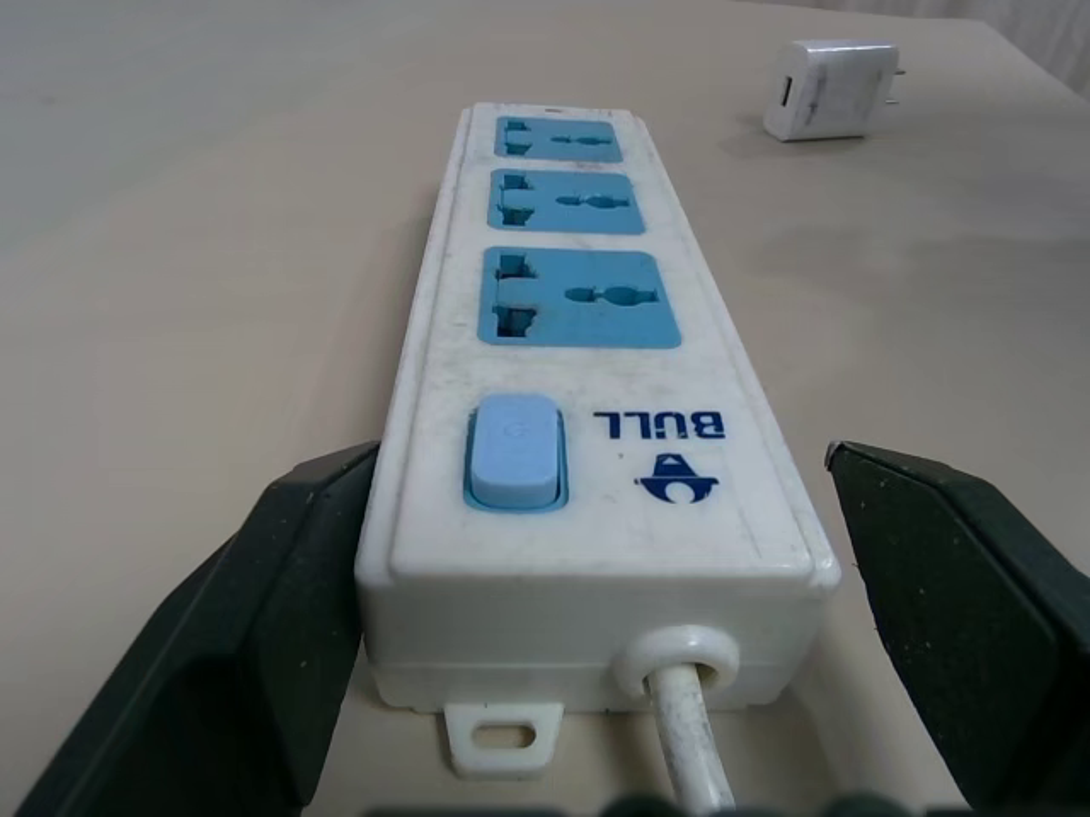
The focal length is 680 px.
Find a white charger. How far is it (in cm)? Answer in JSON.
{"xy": [833, 91], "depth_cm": 27.9}
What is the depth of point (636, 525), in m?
0.08
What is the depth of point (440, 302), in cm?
11.9
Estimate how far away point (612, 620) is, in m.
0.08
